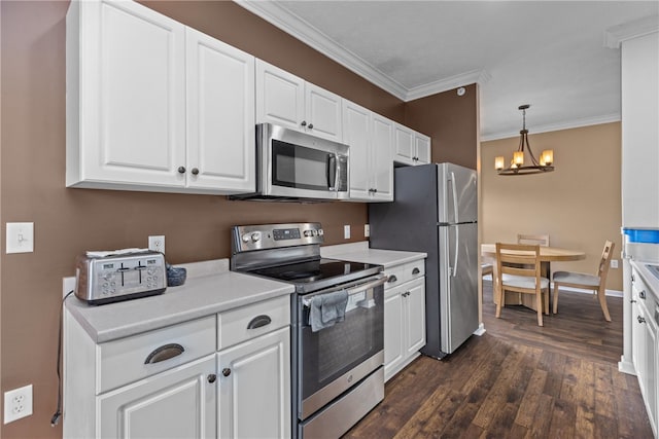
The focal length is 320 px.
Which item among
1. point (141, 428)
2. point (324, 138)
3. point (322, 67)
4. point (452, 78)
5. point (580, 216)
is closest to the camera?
point (141, 428)

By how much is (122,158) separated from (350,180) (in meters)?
1.53

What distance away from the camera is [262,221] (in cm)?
221

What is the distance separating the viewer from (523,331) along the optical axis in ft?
11.0

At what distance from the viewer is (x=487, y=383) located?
2.33m

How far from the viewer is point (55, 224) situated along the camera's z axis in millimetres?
1389

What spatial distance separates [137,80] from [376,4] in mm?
1714

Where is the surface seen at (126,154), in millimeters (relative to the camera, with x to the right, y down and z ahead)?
(-849, -271, 1324)

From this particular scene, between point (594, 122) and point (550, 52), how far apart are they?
2683mm

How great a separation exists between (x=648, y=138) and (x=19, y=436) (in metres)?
4.23

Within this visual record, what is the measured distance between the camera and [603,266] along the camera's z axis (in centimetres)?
365

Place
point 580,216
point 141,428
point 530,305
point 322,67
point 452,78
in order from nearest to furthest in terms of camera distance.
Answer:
point 141,428 < point 322,67 < point 452,78 < point 530,305 < point 580,216

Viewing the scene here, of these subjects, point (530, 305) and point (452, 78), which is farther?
point (530, 305)

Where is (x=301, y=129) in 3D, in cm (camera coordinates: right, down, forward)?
(-19, -60, 208)

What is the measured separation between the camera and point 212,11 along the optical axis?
1994 millimetres

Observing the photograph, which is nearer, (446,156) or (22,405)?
(22,405)

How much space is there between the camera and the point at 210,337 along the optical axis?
1.24m

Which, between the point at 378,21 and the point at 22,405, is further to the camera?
the point at 378,21

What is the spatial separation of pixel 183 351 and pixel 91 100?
103 cm

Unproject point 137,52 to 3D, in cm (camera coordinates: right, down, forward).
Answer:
(-82, -71, 136)

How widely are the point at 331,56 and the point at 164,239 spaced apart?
211 centimetres

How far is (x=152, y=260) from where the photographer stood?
135 centimetres

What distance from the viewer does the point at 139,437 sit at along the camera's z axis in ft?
3.47
